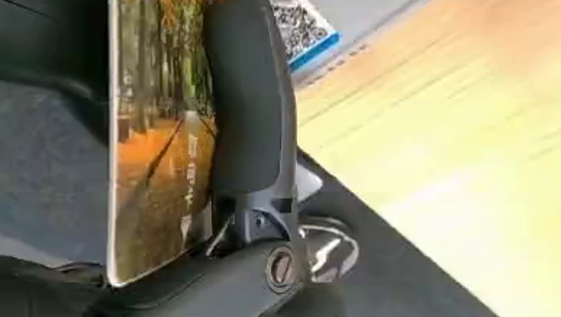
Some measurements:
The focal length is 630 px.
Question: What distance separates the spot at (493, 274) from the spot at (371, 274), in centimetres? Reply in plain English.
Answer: The spot at (493, 274) and the spot at (371, 274) sit about 150.7 cm from each other.

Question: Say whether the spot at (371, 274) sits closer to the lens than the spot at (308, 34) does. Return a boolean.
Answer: false

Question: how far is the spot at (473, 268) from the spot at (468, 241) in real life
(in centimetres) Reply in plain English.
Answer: The 3D distance between the spot at (468, 241) and the spot at (473, 268) comes to 2.7 cm.

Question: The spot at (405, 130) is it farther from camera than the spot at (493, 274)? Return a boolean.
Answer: false

